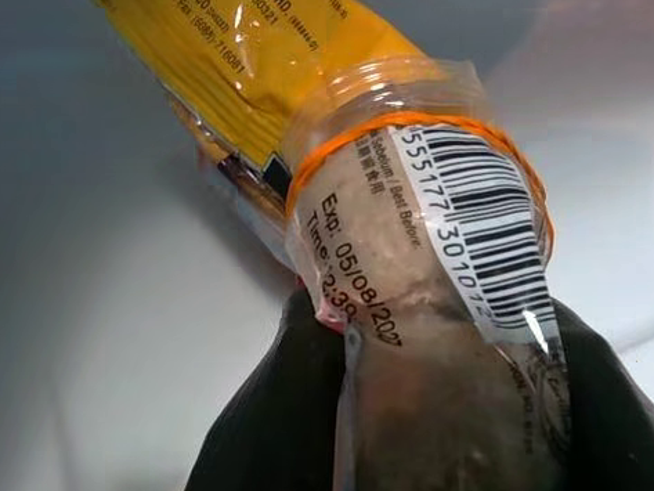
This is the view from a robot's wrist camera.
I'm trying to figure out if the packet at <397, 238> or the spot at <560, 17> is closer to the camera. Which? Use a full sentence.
Of the packet at <397, 238> and the spot at <560, 17>, the camera is closer to the packet at <397, 238>.
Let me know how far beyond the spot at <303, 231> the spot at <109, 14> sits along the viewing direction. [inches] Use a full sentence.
How much farther the spot at <109, 14> is than the spot at <303, 231> from the camera: 1.0 inches.
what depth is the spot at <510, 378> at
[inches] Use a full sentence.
The depth of the spot at <510, 378> is 2.3 inches.
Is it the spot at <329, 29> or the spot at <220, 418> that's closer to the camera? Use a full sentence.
Looking at the spot at <329, 29> and the spot at <220, 418>, what sits nearer the lens is the spot at <220, 418>.
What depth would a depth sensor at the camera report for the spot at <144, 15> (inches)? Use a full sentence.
The depth of the spot at <144, 15> is 3.8 inches.
